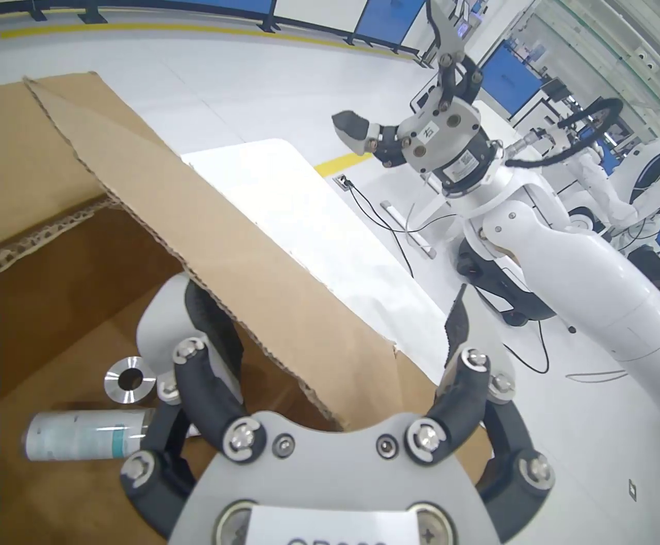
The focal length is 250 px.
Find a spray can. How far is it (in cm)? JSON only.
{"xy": [83, 445], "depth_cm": 18.4}
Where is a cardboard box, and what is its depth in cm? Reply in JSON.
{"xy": [74, 300], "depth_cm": 19.8}
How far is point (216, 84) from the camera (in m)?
1.488
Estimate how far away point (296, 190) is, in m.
0.479
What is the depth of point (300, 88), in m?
1.930
